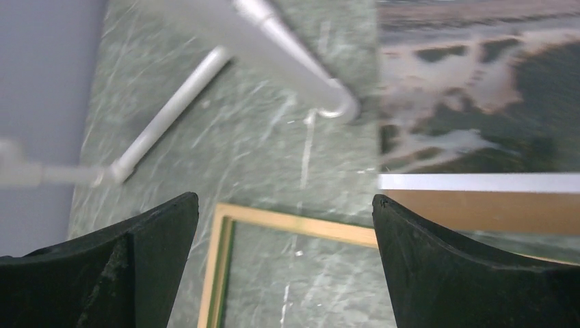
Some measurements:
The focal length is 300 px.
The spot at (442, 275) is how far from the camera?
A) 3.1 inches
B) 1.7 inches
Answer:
A
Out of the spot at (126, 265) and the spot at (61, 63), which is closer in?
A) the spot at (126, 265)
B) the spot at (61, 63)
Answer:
A
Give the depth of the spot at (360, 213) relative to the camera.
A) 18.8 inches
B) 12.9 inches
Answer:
B
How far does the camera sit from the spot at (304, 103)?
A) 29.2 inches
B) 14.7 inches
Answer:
B
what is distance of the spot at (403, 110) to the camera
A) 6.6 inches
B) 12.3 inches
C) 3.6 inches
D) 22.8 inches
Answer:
B
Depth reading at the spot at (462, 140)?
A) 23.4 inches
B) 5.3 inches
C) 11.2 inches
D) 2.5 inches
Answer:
C
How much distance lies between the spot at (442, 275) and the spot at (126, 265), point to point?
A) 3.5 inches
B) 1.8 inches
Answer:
A
